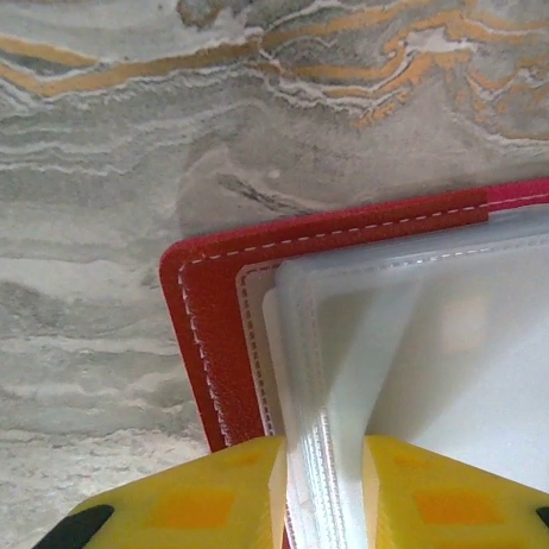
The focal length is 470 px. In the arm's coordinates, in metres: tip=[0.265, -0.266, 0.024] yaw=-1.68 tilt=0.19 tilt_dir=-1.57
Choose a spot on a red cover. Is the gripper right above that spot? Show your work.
Red cover: at (212, 309)
Going straight down, the gripper lands at: (321, 451)
Gap right in the image ≈ -0.019 m
Gap up in the image ≈ 0.032 m
Image right, in the arm's axes = (cos(yaw), sin(yaw)) = (cos(-1.68), sin(-1.68)) = (-0.109, -0.994)
Image up, in the arm's axes = (-sin(yaw), cos(yaw)) = (0.994, -0.109)
Move = gap right * image right + gap up * image up = -0.019 * (-0.109, -0.994) + 0.032 * (0.994, -0.109) = (0.034, 0.015) m
Goal = tip + move = (0.265, -0.266) + (0.034, 0.015) = (0.299, -0.251) m
Length of the move = sqrt(0.034^2 + 0.015^2) = 0.037 m
Lined up (within 0.02 m)? 0.037 >= 0.02, so no
